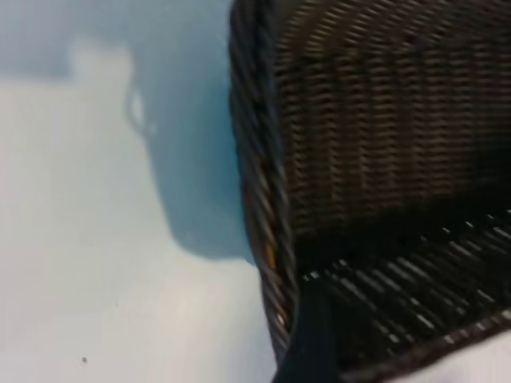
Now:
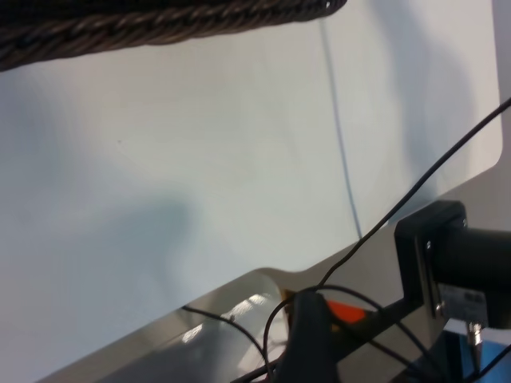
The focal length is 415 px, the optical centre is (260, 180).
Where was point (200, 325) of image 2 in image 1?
out of view
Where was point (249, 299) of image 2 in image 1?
out of view
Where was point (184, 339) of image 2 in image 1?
out of view
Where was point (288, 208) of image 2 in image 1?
out of view
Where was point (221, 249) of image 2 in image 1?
out of view
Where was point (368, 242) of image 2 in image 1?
out of view
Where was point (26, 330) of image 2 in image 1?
out of view
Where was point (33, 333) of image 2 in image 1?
out of view
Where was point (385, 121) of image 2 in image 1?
out of view
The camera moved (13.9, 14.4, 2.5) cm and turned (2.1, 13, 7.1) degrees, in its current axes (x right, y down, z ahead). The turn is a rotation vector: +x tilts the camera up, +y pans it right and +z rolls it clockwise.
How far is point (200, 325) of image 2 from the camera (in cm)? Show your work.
Same point in image 1: out of view, so can't triangulate
Depth by eye ≈ 40.2 cm
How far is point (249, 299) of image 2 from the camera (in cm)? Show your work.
Same point in image 1: out of view, so can't triangulate
Depth by eye ≈ 42.9 cm
